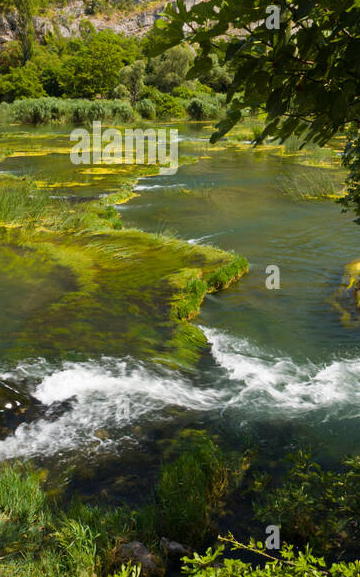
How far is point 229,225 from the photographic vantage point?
709 inches

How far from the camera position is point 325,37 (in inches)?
76.5

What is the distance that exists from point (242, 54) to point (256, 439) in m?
6.57

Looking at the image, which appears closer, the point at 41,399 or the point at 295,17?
the point at 295,17

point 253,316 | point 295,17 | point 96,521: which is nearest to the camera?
point 295,17

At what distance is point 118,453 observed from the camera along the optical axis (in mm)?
7433

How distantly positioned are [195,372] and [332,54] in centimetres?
794

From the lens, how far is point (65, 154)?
3285cm

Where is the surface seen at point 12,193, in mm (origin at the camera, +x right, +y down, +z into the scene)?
(-6366, -3665, 20060)

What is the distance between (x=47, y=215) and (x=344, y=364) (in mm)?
11760

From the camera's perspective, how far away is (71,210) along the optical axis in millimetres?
18957

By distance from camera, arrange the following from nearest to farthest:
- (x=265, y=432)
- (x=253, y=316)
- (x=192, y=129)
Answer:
(x=265, y=432) → (x=253, y=316) → (x=192, y=129)

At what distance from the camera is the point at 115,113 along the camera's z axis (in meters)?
48.7

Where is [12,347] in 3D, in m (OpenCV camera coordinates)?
(-3.07, 1.01, 10.08)

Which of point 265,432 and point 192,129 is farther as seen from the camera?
point 192,129

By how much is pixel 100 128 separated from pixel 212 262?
31.4 meters

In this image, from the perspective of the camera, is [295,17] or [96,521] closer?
[295,17]

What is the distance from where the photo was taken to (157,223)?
1826 centimetres

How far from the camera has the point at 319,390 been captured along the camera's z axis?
900 centimetres

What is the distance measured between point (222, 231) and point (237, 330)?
6.76m

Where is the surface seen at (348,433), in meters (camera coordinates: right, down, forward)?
(2.15, 1.79, 7.87)

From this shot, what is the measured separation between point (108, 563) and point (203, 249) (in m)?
10.5

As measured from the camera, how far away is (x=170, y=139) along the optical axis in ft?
118
